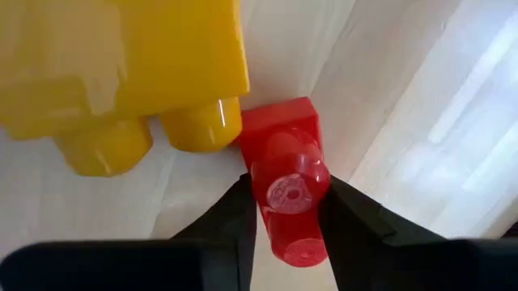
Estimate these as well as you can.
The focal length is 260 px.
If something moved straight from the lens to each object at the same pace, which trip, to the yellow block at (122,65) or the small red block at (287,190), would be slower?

the small red block

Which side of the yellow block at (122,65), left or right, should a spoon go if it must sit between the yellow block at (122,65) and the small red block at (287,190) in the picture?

right

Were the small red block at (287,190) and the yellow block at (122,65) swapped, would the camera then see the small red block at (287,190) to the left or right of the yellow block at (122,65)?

left

